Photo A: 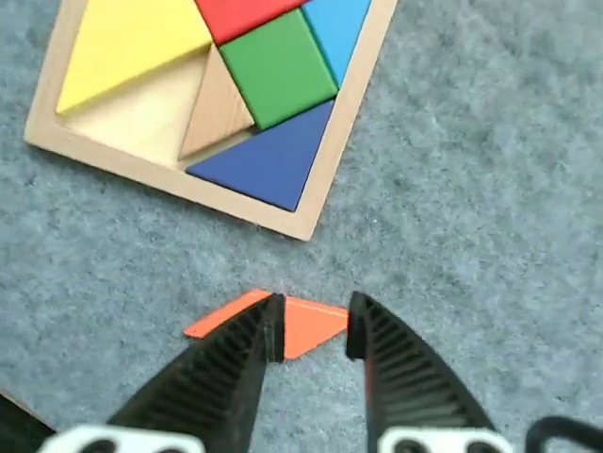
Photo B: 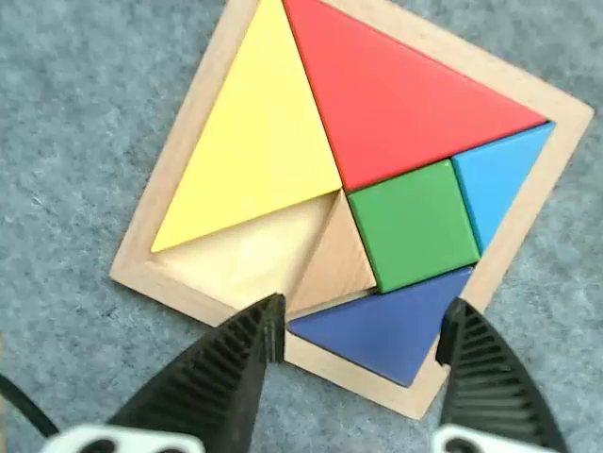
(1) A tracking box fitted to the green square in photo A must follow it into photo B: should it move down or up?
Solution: down
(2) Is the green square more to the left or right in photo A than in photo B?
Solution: left
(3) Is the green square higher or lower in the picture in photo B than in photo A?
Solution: lower
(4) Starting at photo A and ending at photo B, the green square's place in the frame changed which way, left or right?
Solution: right
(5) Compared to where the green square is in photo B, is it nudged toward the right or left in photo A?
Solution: left
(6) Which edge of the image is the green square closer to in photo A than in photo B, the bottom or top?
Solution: top
